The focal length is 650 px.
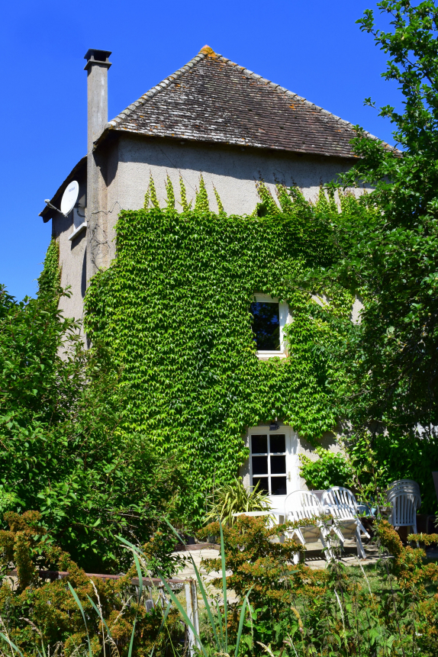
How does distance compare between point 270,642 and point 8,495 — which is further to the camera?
point 8,495

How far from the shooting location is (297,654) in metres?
3.08

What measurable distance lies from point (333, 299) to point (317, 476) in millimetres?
3648

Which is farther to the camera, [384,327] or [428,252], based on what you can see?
[384,327]

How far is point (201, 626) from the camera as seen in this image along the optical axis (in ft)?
15.3

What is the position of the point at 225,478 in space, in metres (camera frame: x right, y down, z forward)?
(0.12, 2.72, 11.87)

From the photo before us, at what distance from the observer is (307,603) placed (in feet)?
11.6

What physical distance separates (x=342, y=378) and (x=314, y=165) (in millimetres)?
4748

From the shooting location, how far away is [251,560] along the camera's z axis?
149 inches

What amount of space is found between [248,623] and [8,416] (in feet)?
7.10

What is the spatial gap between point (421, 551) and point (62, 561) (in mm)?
1978

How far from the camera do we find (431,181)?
7492mm

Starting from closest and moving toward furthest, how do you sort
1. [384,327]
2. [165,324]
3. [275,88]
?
[384,327] → [165,324] → [275,88]

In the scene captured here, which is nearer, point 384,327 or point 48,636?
point 48,636

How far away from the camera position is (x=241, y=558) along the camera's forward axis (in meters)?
3.72

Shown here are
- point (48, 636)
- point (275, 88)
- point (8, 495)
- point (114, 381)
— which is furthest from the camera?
point (275, 88)

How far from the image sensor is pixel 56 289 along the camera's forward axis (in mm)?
5755

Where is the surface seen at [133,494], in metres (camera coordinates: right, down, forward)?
(-0.66, 1.29, 5.11)

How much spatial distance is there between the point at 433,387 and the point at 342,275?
2.23 meters

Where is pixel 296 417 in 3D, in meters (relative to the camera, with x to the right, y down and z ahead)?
(1.50, 1.73, 12.58)

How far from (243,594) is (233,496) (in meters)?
8.16

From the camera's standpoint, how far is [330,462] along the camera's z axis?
12679 millimetres

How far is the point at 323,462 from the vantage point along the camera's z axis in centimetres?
1265
